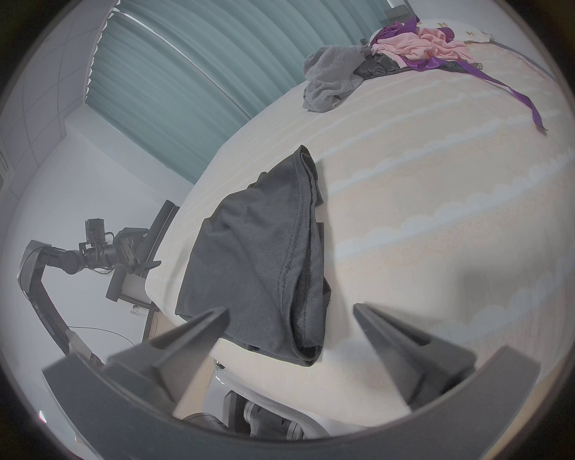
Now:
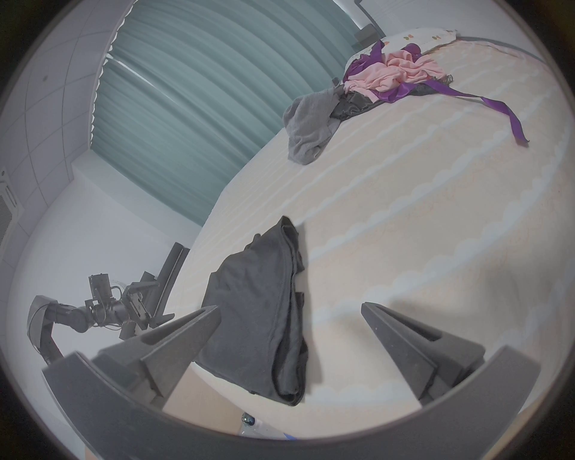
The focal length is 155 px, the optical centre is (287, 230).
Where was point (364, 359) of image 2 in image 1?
[406, 298]
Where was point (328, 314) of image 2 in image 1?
[356, 247]
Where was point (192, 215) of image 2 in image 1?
[186, 172]
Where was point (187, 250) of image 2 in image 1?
[177, 208]
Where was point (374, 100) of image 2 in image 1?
[402, 65]
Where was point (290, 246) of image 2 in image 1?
[309, 174]
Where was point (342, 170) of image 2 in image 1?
[367, 115]
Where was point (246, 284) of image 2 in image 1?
[248, 221]
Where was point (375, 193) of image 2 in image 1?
[406, 134]
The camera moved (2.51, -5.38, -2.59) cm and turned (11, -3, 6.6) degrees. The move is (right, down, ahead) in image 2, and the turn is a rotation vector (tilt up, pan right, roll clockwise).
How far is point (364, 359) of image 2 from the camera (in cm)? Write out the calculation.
Same point in image 1: (406, 298)
Lens distortion: too large to triangulate
Depth by eye ≈ 9.3 cm
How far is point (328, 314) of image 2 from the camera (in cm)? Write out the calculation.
Same point in image 1: (356, 247)
Lens distortion: too large to triangulate
Depth by eye ≈ 13.9 cm
